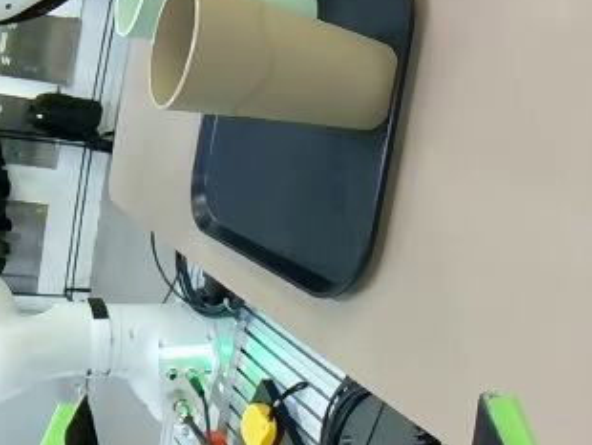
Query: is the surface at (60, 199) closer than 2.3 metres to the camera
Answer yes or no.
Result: no
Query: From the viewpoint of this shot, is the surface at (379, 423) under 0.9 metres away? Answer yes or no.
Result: yes
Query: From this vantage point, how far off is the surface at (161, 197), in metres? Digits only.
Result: 0.889
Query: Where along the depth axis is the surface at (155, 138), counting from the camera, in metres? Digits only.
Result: 0.931
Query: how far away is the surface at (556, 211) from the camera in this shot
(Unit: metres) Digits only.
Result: 0.352
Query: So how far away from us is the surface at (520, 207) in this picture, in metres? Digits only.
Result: 0.375
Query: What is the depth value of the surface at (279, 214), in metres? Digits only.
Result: 0.608
